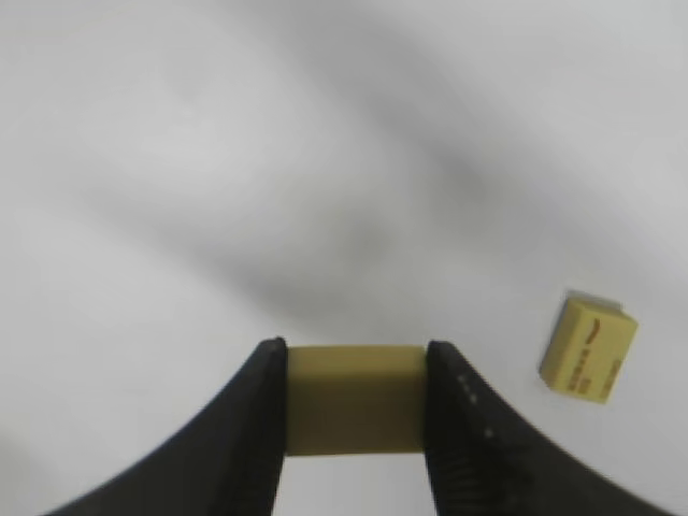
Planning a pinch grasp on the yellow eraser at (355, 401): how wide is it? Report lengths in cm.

2.8

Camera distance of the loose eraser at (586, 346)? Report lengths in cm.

18.0

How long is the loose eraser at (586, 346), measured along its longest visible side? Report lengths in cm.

3.6

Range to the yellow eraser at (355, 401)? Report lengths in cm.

11.0

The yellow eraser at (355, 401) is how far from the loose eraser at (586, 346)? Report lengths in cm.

10.6

